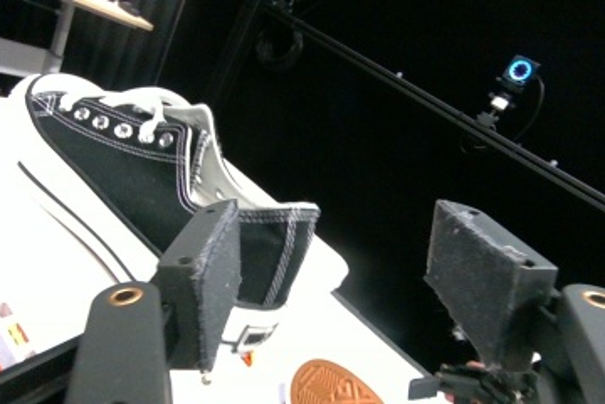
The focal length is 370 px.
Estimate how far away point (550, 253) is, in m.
1.137
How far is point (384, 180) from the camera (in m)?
1.365
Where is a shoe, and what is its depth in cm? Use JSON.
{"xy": [125, 165], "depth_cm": 19.6}
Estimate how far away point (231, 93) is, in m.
1.659
